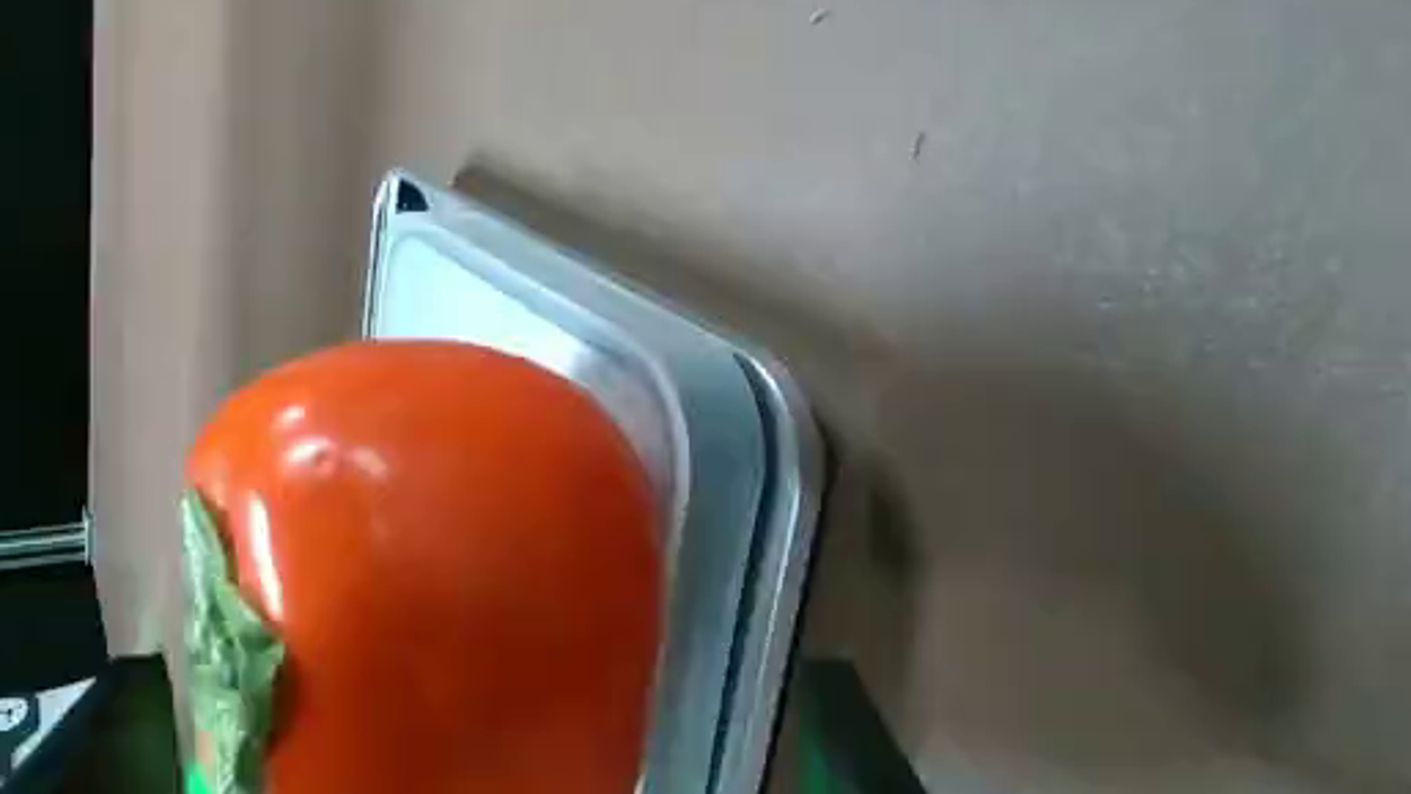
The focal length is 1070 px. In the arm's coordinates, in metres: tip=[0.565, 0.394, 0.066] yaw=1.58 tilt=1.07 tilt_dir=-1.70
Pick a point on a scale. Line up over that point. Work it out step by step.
Scale: at (720, 427)
Where the gripper would land: (674, 633)
Gap right in the picture ≈ 0.008 m
Gap up in the picture ≈ 0.034 m
Picture right, in the arm's axes = (cos(yaw), sin(yaw)) = (cos(1.58), sin(1.58)) = (-0.009, 1.000)
Picture up, in the arm's axes = (-sin(yaw), cos(yaw)) = (-1.000, -0.009)
Move = gap right · picture right + gap up · picture up = 0.008 · (-0.009, 1.000) + 0.034 · (-1.000, -0.009) = (-0.034, 0.008) m
New position = tip + move = (0.565, 0.394) + (-0.034, 0.008) = (0.531, 0.402) m
Distance to move = √((-0.034)² + 0.008²) = 0.035 m
Lined up already (within 0.02 m)? 0.035 ≥ 0.02, so no
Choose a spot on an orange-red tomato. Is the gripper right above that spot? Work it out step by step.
Orange-red tomato: at (432, 512)
Where the gripper would land: (674, 633)
Gap right in the picture ≈ 0.016 m (measured parallel to the ground, though from here the point appears left of the landing spot)
Gap up in the picture ≈ 0.027 m
Picture right, in the arm's axes = (cos(yaw), sin(yaw)) = (cos(1.58), sin(1.58)) = (-0.009, 1.000)
Picture up, in the arm's axes = (-sin(yaw), cos(yaw)) = (-1.000, -0.009)
Move = gap right · picture right + gap up · picture up = 0.016 · (-0.009, 1.000) + 0.027 · (-1.000, -0.009) = (-0.027, 0.016) m
New position = tip + move = (0.565, 0.394) + (-0.027, 0.016) = (0.538, 0.410) m
Distance to move = √((-0.027)² + 0.016²) = 0.031 m
Lined up (within 0.02 m)? 0.031 ≥ 0.02, so no
